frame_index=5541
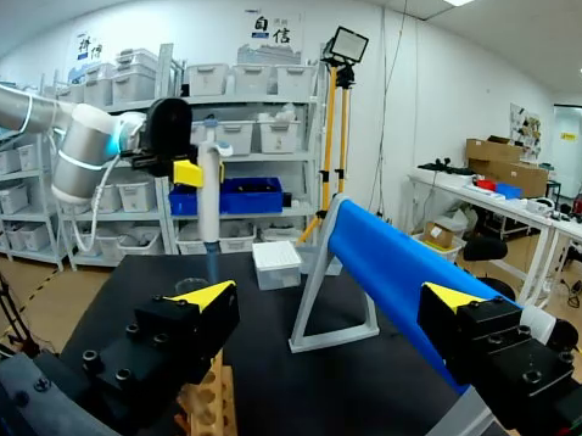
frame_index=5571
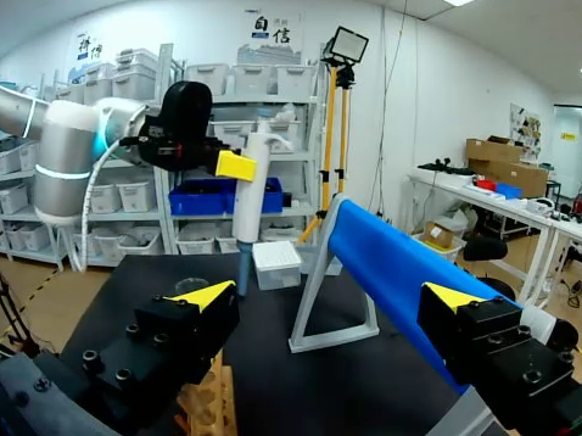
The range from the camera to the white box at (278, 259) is 0.60 m.
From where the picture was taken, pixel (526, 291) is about 1.08 m away.
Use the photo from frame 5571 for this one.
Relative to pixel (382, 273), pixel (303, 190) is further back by 2.21 m.
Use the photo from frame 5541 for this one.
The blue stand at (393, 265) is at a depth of 0.21 m.
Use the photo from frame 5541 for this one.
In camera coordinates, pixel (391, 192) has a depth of 2.65 m.
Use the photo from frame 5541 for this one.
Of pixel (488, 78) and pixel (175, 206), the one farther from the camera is pixel (488, 78).
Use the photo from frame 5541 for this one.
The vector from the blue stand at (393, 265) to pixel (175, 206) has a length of 1.82 m.
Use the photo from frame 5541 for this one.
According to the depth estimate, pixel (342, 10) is 1.93 m from the camera.
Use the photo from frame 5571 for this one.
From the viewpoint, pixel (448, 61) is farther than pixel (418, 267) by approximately 2.08 m.
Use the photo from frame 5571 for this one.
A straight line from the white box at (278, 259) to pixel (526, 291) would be 1.64 m long.
